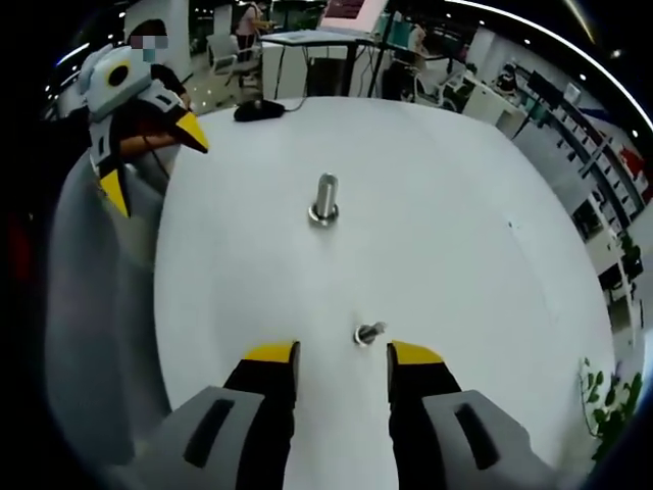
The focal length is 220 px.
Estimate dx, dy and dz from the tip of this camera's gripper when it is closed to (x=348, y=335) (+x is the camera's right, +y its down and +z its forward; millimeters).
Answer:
(10, 23, 77)

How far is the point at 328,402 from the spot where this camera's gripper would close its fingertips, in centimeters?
9.1

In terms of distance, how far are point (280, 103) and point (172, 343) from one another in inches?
20.76

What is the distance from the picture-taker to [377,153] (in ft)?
1.174

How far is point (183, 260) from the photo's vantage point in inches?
8.45

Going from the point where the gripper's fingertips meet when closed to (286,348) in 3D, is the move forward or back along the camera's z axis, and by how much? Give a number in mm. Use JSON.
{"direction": "back", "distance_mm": 30}

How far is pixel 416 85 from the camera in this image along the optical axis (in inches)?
61.82

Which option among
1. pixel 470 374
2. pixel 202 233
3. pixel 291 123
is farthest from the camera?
pixel 291 123

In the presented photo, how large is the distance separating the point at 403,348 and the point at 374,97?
7.420 feet

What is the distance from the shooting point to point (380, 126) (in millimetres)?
418

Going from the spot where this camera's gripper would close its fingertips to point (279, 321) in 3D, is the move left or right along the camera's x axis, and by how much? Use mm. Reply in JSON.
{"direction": "left", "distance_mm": 59}

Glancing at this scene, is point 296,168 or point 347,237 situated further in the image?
point 296,168

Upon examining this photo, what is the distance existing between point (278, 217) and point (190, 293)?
14.0 centimetres

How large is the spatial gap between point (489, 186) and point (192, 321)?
0.576 metres

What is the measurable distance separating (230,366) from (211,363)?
2.0 cm

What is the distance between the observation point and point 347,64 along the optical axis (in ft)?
2.026

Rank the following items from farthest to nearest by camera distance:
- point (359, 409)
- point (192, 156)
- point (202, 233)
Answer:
point (192, 156), point (202, 233), point (359, 409)

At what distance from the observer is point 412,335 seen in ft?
0.683

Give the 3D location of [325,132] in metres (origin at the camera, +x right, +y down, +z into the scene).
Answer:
(-0.017, -0.225, 0.373)

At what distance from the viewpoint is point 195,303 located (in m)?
0.194

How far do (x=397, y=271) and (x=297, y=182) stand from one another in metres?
0.182

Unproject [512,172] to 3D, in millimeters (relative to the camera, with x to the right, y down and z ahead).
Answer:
(546, -238, 464)

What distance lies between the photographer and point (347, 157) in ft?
1.111

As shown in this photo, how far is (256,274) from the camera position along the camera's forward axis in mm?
222

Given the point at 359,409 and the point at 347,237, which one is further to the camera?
the point at 347,237

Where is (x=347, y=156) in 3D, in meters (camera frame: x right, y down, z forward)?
(0.021, -0.155, 0.340)

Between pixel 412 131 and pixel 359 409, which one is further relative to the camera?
pixel 412 131
